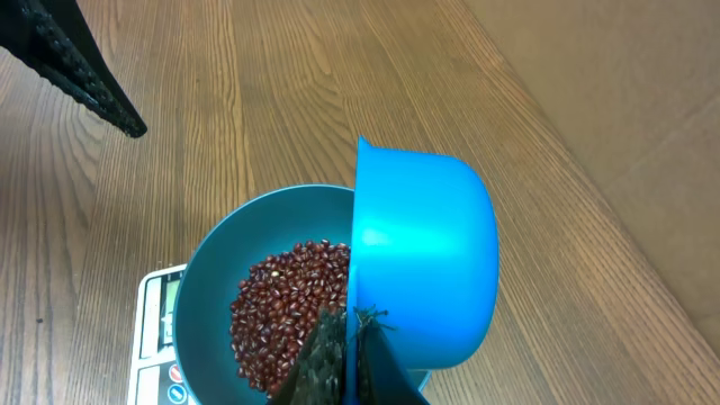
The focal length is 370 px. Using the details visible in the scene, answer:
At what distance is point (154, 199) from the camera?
380mm

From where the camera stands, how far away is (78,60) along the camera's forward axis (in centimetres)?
15.7

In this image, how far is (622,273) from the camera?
14.10 inches

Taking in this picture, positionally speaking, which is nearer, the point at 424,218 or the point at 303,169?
the point at 424,218

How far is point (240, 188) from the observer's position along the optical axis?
39.2cm

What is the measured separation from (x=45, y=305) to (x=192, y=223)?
0.14 m

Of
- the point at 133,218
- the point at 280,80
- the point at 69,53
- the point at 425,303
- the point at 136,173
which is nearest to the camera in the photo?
the point at 425,303

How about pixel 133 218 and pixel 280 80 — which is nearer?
pixel 133 218

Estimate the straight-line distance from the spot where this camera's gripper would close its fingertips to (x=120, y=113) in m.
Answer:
0.16

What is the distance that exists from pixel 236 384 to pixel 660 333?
36.6 cm

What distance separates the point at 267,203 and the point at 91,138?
29.4 cm

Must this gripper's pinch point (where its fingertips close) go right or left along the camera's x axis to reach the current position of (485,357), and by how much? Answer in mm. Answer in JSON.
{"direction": "right", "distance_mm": 110}

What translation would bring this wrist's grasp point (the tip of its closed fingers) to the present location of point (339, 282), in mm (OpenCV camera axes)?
(-13, 29, 187)

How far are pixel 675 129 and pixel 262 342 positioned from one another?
394 mm

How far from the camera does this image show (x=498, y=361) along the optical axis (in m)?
0.31

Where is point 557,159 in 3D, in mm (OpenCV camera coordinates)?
(240, -49, 434)

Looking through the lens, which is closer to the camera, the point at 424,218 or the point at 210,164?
the point at 424,218

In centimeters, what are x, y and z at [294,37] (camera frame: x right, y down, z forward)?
(-9.3, -24.1, 53.9)

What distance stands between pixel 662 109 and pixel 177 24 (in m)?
0.62

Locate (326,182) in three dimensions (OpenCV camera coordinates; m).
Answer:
(-0.033, -0.019, 0.400)

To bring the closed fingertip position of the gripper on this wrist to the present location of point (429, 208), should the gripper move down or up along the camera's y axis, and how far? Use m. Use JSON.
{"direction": "up", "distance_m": 0.033}

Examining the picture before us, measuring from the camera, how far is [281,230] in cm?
29.7

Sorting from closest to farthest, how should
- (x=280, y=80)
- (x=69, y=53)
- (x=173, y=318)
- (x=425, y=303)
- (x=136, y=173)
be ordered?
(x=425, y=303) < (x=69, y=53) < (x=173, y=318) < (x=136, y=173) < (x=280, y=80)

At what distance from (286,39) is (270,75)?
8.3cm

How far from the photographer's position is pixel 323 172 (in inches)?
16.04

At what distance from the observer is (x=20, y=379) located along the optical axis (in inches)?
11.31

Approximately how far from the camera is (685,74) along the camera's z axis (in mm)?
310
